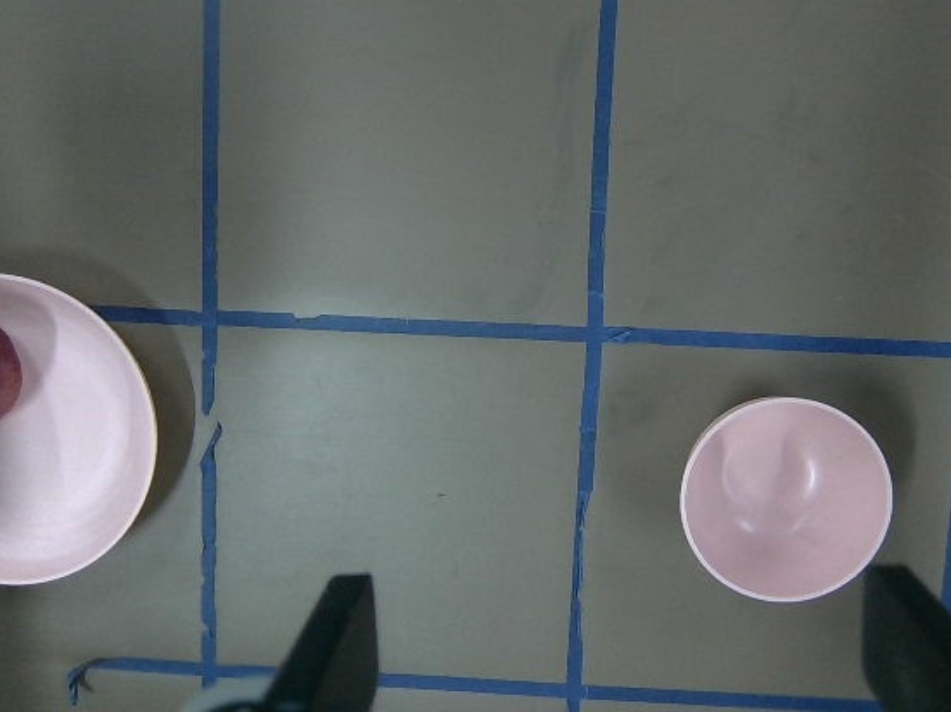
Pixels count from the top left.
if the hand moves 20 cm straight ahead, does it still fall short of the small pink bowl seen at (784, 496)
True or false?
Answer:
True.
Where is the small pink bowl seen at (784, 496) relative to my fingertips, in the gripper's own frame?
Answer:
13.0 cm right, 10.4 cm down, 34.2 cm forward.
